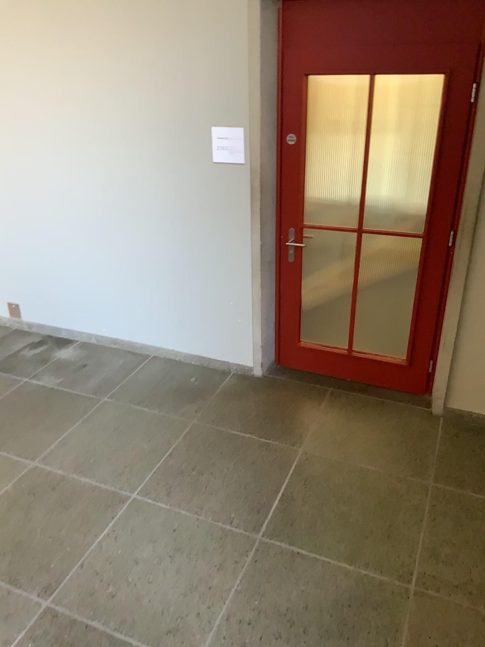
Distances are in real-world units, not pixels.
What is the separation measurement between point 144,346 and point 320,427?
1.61m

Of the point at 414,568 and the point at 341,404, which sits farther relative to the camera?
the point at 341,404

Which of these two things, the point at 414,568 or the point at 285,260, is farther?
the point at 285,260

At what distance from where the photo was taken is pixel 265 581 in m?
2.39

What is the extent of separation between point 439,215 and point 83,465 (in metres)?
2.50

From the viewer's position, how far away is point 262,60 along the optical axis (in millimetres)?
3047

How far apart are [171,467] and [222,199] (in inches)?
66.3

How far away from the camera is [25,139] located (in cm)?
388

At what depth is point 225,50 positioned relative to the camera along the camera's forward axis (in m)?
3.05

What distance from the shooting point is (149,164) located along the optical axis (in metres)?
3.55

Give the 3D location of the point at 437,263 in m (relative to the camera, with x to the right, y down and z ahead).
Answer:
(1.17, -0.32, 3.20)

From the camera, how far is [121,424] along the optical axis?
3.41 meters

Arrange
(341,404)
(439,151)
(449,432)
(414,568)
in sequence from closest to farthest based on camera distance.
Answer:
(414,568) < (439,151) < (449,432) < (341,404)

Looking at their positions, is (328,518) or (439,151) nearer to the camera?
(328,518)

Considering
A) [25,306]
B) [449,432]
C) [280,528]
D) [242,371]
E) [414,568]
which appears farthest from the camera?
[25,306]

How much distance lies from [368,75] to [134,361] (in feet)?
8.34

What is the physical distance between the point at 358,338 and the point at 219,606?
1983 millimetres

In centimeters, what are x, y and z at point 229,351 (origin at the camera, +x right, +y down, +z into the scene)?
(-8, 26, 392)

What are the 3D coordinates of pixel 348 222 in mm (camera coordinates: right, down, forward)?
(671, -588, 3350)

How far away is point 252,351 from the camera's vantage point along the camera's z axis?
383cm

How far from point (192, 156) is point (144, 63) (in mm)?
612

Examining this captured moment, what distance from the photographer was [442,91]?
9.26 ft

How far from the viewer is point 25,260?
14.5 feet
